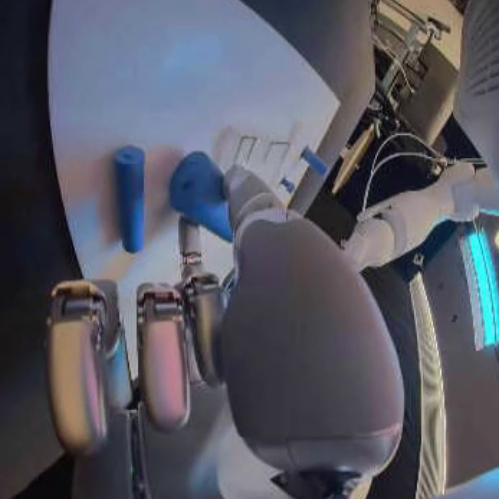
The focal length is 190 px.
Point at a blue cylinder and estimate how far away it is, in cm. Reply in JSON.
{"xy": [130, 163], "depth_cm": 7.4}
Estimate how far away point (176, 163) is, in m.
0.114
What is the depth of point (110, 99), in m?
0.061
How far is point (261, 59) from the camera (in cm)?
10.5
